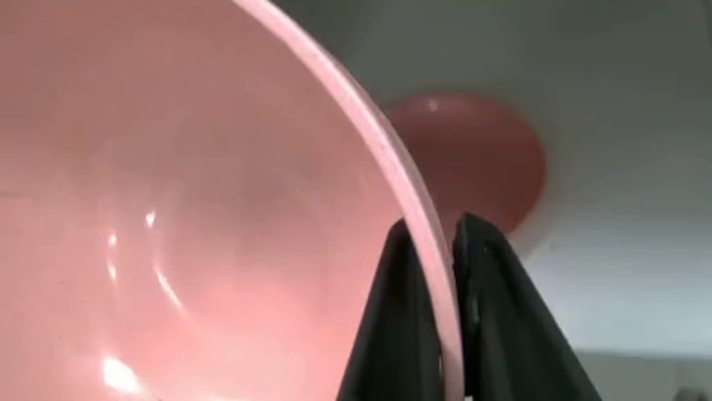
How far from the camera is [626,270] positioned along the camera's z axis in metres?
0.340

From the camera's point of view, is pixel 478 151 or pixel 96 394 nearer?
pixel 96 394

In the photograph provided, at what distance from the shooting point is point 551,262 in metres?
0.355

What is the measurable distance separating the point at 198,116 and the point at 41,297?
0.070 metres

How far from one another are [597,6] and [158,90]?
414mm

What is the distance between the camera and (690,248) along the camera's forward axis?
0.337 meters

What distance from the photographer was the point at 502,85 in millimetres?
450

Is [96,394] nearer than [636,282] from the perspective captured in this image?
Yes

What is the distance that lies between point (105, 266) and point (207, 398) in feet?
0.158

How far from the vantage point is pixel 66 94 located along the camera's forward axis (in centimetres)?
15.4

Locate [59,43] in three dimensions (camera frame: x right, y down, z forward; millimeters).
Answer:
(-66, -35, 141)

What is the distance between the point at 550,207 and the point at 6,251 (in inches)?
11.96

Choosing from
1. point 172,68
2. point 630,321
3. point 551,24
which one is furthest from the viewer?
point 551,24

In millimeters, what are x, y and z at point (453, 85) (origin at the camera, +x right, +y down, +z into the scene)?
(75, -88, 463)

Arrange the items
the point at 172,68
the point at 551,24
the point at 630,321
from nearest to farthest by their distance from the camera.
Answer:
the point at 172,68 < the point at 630,321 < the point at 551,24

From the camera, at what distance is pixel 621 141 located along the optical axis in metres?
0.394

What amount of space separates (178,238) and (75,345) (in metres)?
0.042

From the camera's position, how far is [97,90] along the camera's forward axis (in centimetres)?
15.4

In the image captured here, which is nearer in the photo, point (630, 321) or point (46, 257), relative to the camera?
point (46, 257)

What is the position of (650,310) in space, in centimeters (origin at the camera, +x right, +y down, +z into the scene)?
(16.7, 6.2, 32.2)

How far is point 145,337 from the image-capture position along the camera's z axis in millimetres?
176

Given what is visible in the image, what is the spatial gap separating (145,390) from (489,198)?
0.274 meters

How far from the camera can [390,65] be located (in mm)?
495
